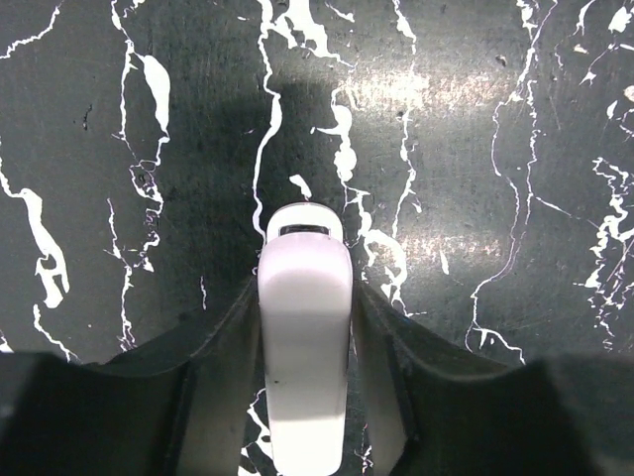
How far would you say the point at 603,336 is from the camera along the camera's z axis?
0.582 feet

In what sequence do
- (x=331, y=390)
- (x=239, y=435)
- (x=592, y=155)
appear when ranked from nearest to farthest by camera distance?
(x=239, y=435), (x=331, y=390), (x=592, y=155)

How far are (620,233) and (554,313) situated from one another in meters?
0.043

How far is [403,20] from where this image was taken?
138 millimetres

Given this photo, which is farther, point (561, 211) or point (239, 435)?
point (561, 211)

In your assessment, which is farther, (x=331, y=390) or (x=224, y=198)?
(x=224, y=198)

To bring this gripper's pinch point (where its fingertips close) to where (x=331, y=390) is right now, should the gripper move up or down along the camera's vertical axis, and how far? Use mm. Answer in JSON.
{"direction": "down", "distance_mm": 31}

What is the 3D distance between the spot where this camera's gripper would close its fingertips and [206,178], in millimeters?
58

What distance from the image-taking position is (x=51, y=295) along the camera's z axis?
16.8 centimetres

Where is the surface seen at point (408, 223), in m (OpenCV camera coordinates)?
(0.041, -0.007, 0.160)

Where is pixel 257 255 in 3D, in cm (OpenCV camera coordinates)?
(-2.2, 0.6, 16.3)

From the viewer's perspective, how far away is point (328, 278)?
0.372 ft

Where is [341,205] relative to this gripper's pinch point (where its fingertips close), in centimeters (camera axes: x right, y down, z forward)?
(1.5, -3.2, 0.8)

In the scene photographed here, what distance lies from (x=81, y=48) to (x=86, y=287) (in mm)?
95

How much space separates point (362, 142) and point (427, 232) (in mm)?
46

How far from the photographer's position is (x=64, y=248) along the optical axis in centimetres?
16.2

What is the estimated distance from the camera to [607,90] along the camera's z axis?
0.477ft

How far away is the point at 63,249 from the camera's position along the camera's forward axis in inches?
6.38

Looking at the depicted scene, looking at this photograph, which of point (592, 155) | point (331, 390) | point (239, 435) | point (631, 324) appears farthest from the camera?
point (631, 324)

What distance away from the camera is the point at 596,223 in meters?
0.161

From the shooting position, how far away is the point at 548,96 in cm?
14.6

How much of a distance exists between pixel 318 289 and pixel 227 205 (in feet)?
0.206

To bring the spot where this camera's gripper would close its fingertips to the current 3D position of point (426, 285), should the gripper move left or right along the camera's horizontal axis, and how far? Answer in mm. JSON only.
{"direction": "right", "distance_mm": 53}

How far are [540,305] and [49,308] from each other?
0.219 meters

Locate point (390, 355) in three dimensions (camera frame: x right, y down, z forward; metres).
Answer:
(0.016, 0.023, 0.078)

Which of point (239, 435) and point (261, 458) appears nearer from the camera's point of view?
point (239, 435)

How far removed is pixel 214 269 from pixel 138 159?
5.3 centimetres
